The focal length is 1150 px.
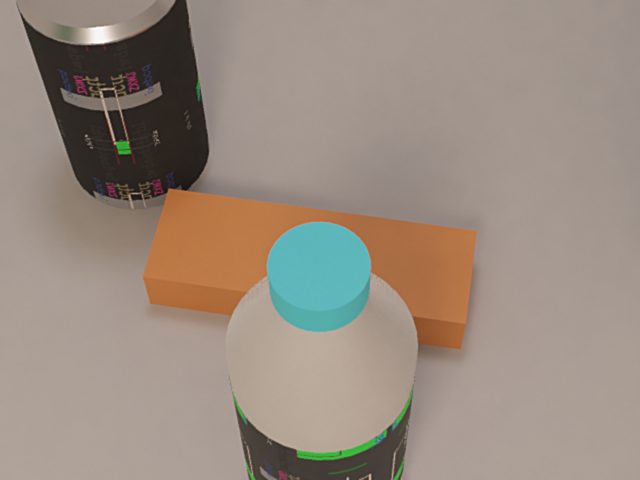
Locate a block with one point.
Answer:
(242, 234)

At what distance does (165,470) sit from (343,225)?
129 mm

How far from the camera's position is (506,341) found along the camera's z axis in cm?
50.0

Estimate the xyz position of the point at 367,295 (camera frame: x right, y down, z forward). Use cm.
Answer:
(1.4, 1.6, 33.8)

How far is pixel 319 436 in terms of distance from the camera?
361 millimetres

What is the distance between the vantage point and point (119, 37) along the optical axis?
0.439 meters

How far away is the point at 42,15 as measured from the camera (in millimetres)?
441

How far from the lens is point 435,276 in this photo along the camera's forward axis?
49.0cm

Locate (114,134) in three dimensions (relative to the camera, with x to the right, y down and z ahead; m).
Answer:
(-0.087, -0.045, 0.486)

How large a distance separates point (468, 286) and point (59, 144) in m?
0.214

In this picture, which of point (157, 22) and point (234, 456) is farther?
point (234, 456)

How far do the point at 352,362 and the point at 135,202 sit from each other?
0.695ft

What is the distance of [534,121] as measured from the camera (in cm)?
56.3

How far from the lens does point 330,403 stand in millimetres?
353

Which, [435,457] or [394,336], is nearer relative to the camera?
[394,336]

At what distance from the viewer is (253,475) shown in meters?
0.430

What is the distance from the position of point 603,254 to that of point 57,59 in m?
0.254

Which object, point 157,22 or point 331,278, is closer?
point 331,278
